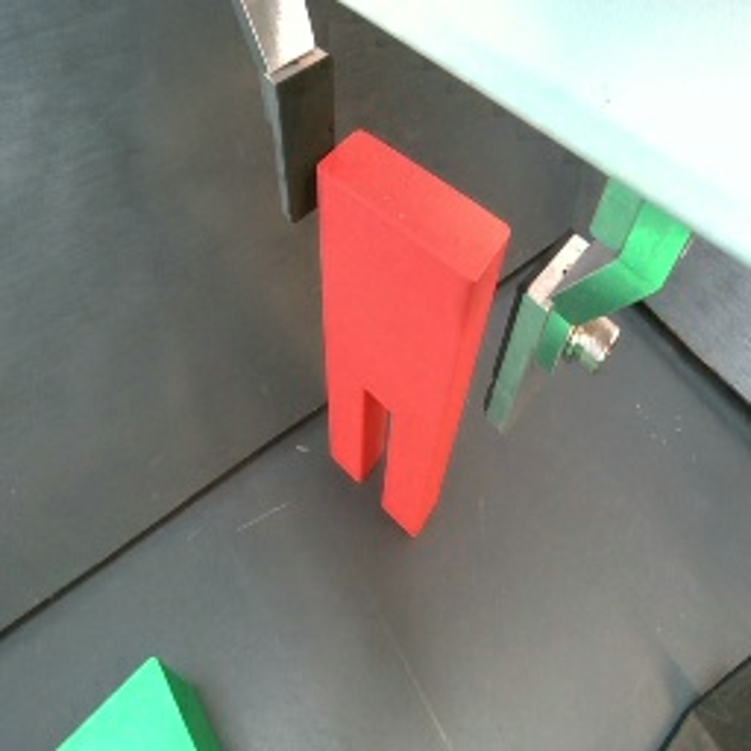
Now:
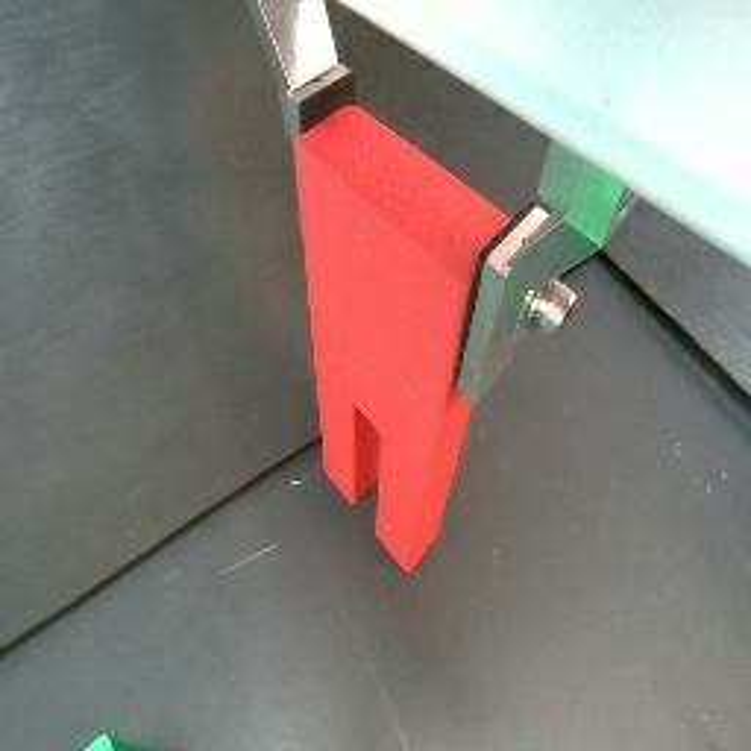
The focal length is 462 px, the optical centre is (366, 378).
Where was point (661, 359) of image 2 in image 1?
[627, 329]
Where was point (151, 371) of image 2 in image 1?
[171, 349]
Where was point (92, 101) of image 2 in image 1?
[115, 104]
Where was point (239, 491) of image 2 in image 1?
[251, 457]
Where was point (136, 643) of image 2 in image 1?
[164, 593]
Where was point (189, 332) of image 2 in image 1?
[204, 313]
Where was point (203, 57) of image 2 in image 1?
[214, 61]
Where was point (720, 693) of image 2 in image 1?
[671, 610]
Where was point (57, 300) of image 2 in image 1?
[86, 286]
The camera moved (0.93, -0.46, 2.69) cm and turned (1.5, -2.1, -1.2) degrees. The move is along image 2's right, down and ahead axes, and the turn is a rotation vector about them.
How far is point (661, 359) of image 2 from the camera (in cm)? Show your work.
In image 1: (627, 329)
Lens distortion: small, but non-square pixels can throw off triangulation
Depth by eye ≈ 29.3 cm
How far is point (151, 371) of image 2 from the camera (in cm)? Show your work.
In image 1: (171, 349)
Lens distortion: small
Corrected for the turn = (171, 349) rotated by (-1.5, 2.1, 1.2) degrees = (191, 358)
Parallax in x = 191 − 151 = 40 px
Pixels from centre = 191 − 366 = -175 px
Depth = (focal length × move right − pixels from centre × move ahead) / parallax = (462 × 0.93 − (-175) × 2.69) / 40 = (429.66 − (-470.75)) / 40 = 900.41 / 40 = 22.5 cm
